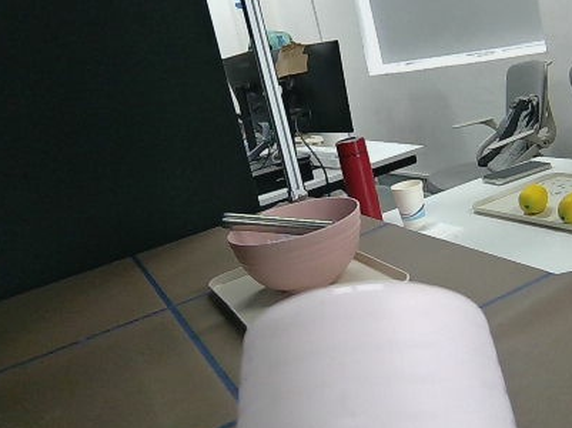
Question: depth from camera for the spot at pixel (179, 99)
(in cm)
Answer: 143.1 centimetres.

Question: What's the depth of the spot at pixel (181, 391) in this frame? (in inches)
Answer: 29.9 inches.

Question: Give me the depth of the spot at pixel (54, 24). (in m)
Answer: 1.312 metres.

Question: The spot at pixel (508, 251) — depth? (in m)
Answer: 1.162 metres.

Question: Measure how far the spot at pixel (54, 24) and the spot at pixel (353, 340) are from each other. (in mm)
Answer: 1335 millimetres.

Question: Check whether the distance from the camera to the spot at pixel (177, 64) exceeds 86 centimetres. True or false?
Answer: True.

